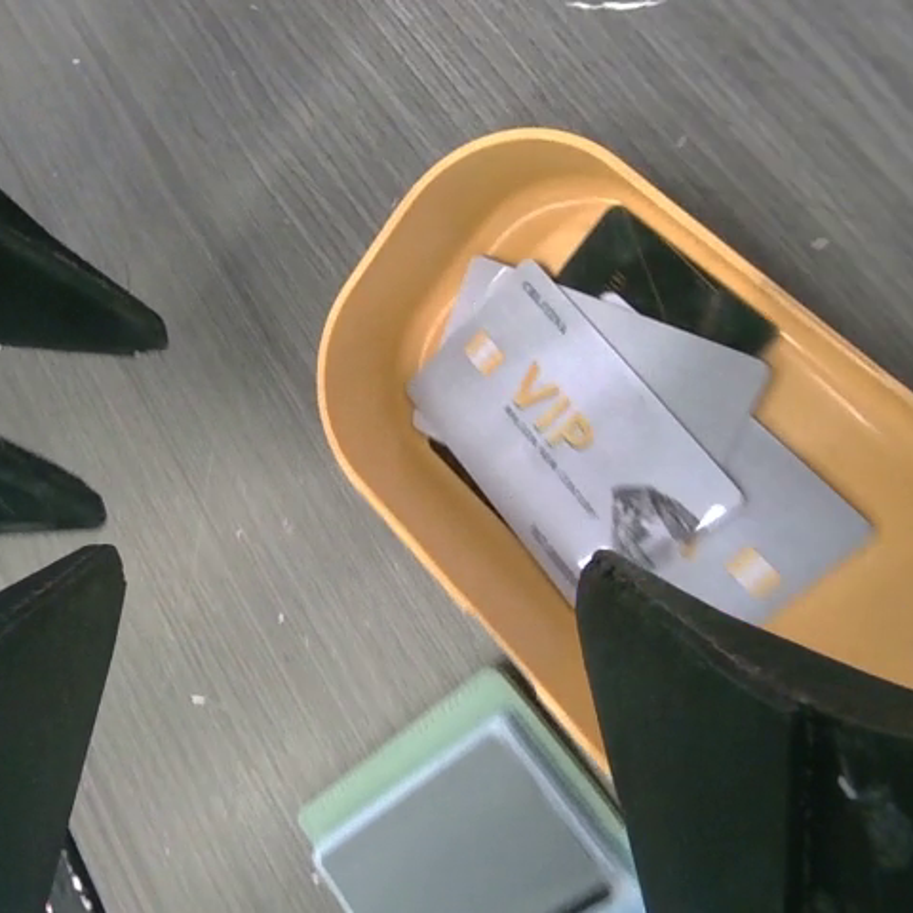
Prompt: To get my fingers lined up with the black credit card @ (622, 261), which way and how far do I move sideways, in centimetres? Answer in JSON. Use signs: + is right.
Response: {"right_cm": 7}

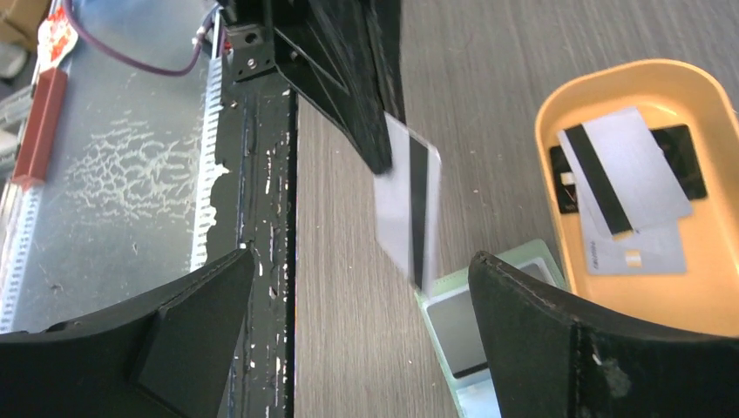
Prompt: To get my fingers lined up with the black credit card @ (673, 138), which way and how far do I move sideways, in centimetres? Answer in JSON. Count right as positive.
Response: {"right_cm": 21}

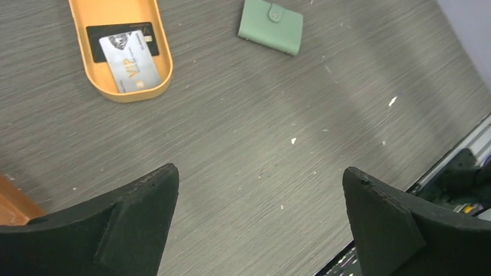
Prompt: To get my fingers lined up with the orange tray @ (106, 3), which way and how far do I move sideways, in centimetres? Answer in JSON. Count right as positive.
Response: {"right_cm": -22}

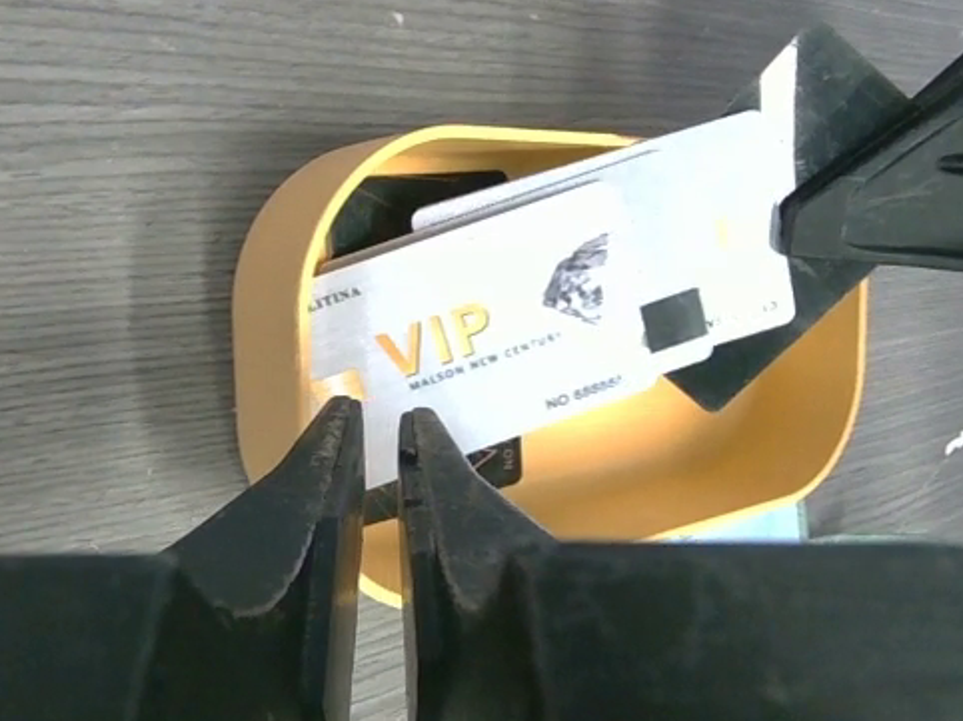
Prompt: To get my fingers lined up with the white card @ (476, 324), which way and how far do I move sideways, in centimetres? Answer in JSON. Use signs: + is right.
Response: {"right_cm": 2}

